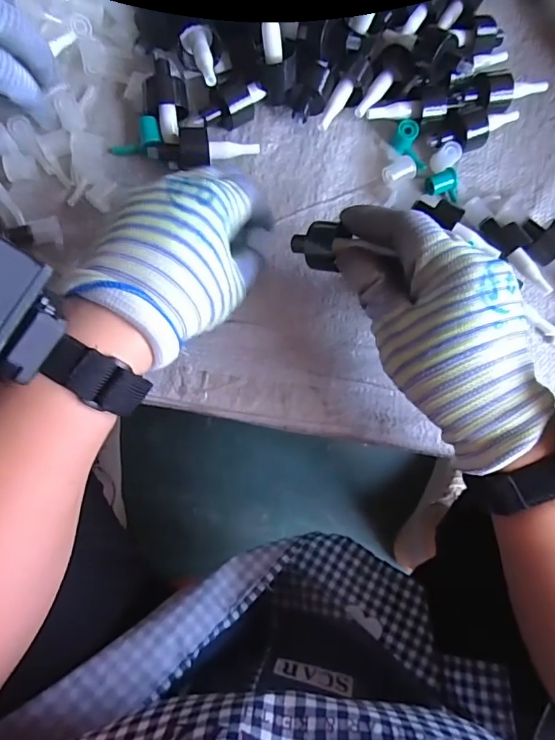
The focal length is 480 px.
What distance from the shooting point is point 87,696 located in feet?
0.956

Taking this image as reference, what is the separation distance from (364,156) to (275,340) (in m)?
0.160

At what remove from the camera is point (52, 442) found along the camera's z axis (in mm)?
240

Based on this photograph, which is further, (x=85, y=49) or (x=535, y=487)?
(x=85, y=49)

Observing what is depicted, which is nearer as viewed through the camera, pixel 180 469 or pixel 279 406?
pixel 279 406

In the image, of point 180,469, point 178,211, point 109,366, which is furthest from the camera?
point 180,469

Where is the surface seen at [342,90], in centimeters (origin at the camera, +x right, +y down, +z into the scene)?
(4.7, -20.5, 34.8)

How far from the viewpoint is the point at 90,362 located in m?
0.224

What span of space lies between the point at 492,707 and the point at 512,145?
41.8 centimetres

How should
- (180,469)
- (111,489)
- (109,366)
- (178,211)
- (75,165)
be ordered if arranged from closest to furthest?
(109,366), (178,211), (75,165), (111,489), (180,469)

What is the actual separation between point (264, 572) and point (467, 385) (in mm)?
222

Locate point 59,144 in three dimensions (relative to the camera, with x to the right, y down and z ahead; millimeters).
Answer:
(-150, -156, 328)

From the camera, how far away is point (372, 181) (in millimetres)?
365

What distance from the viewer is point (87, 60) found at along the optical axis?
0.340m

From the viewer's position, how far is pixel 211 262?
0.259 metres

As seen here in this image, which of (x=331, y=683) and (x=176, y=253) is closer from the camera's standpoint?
(x=176, y=253)

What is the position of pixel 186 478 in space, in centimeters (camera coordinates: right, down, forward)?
(-13.8, 16.6, 72.7)

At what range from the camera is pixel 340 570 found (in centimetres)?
39.6

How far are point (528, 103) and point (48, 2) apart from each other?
1.212ft

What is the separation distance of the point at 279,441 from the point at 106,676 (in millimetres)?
452

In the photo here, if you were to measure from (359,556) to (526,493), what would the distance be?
0.187 m

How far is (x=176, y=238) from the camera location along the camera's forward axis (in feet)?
0.814

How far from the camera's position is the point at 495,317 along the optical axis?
23.7 cm
